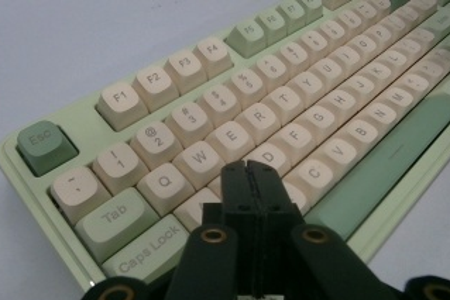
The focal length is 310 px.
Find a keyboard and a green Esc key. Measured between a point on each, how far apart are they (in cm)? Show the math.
Keyboard: pixel (340, 90), depth ≈ 16.3 cm
Green Esc key: pixel (45, 147), depth ≈ 12.3 cm
Difference across the image ≈ 14.0 cm
Depth difference = 16.3 − 12.3 = 4.0 cm
Distance = √(difference across the image² + depth difference²) = √(14.0² + 4.0²) = 14.6 cm
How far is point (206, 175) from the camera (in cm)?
13.0
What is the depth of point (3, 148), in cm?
13.0
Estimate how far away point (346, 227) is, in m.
0.124
